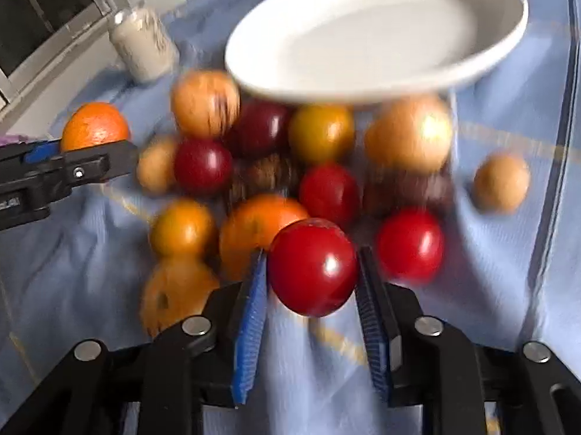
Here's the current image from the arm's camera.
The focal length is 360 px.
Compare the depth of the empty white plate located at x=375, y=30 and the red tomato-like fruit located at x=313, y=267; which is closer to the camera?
red tomato-like fruit
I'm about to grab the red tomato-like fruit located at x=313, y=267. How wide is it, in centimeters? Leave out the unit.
2.9
